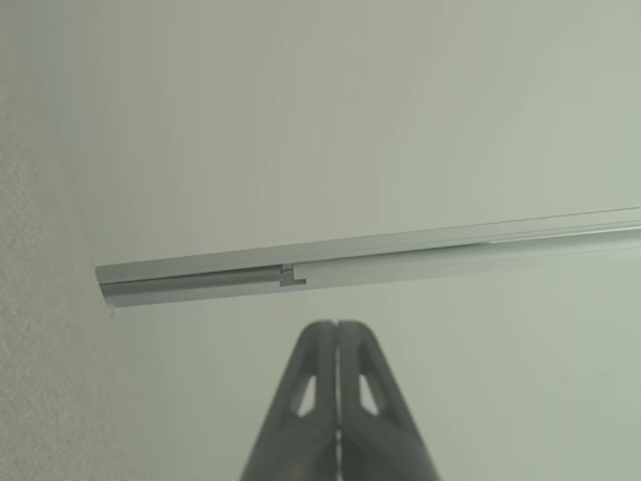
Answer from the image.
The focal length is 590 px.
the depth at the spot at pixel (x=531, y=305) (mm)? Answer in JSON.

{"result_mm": 822}

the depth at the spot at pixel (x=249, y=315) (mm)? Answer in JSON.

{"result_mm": 802}

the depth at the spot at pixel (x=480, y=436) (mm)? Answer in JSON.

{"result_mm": 928}

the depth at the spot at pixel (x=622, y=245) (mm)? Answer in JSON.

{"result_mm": 780}

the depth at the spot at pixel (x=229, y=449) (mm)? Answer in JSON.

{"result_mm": 902}

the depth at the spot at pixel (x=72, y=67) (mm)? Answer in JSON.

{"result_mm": 638}

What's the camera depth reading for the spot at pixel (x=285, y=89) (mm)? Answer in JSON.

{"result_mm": 663}

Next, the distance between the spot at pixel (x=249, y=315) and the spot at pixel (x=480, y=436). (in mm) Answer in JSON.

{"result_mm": 440}

